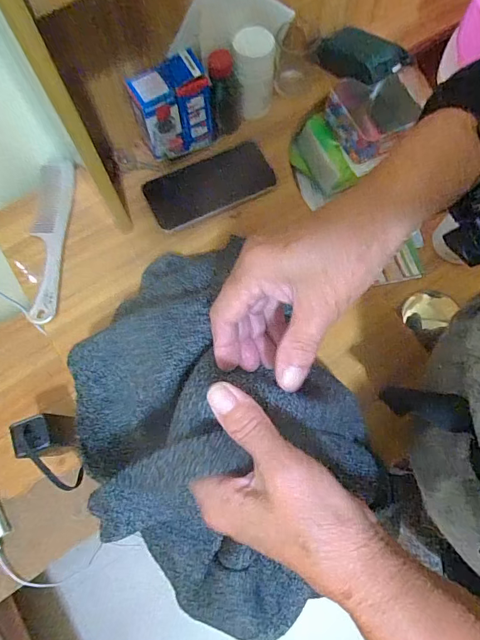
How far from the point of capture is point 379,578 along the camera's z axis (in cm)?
19.9

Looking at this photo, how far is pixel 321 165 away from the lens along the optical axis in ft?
1.942

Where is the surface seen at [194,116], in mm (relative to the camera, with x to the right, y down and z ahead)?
(-56, -250, 514)

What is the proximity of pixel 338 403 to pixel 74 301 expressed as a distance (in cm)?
32.7

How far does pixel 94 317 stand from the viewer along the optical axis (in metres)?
0.483

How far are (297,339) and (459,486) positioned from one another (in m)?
0.173

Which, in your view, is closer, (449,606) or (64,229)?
(449,606)

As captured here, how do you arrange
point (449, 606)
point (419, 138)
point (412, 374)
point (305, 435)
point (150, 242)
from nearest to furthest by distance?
1. point (449, 606)
2. point (419, 138)
3. point (305, 435)
4. point (412, 374)
5. point (150, 242)

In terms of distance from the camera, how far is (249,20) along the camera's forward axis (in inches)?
18.97

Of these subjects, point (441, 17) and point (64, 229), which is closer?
point (64, 229)

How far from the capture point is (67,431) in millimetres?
652

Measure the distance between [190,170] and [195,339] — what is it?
0.308 metres

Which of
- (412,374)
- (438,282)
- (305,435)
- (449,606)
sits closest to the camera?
(449,606)

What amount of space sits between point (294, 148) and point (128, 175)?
0.244 metres

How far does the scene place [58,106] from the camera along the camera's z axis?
33.2 centimetres

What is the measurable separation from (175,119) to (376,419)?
414mm

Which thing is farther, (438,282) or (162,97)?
(438,282)

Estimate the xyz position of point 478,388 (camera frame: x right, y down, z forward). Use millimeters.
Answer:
(151, 43, 265)

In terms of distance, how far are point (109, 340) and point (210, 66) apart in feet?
1.113

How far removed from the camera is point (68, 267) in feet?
1.651

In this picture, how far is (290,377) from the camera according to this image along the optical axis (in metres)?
0.255

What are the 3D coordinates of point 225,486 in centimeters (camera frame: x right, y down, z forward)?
(-0.8, 9.1, 22.8)

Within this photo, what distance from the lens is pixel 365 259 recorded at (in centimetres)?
23.4
